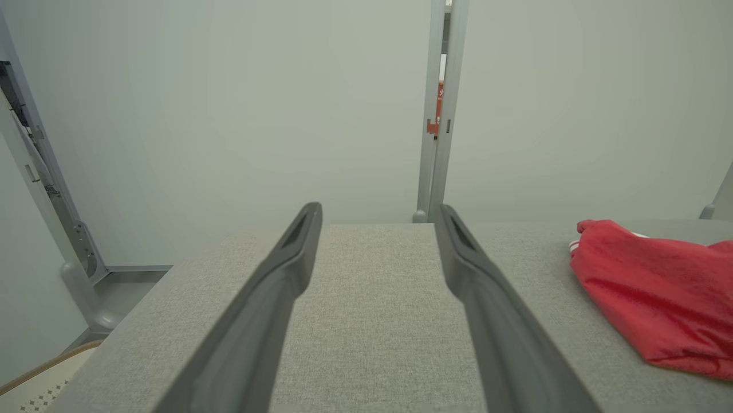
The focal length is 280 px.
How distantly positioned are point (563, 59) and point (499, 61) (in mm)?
161

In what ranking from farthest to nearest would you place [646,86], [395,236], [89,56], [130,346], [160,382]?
[646,86]
[89,56]
[395,236]
[130,346]
[160,382]

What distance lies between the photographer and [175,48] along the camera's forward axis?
0.611 metres

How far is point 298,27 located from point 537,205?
0.793 meters

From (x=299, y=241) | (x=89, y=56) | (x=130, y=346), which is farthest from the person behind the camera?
(x=89, y=56)

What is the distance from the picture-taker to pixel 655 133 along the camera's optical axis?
0.752m

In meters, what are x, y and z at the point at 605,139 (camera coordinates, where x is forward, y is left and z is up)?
(0.747, -0.651, 0.158)

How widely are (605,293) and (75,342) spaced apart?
95.6 centimetres

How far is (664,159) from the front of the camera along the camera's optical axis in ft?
2.575

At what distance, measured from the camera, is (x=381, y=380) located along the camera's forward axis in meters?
0.233

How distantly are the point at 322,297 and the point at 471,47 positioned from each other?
0.637 m

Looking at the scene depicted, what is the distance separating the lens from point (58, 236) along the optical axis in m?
0.552

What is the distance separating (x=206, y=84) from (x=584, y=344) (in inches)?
31.89

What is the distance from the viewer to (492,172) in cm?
77.2

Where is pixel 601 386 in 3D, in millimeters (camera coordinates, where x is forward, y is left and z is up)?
(222, -196, -159)

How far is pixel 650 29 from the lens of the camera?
63.5 cm

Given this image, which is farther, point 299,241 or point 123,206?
point 123,206

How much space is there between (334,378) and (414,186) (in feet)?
1.962

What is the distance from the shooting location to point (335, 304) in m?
0.308

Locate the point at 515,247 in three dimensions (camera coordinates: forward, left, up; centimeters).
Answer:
(40.9, -21.8, -7.4)

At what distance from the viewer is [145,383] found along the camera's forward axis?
23.5 centimetres

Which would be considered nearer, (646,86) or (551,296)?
(551,296)

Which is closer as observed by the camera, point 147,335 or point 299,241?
point 299,241
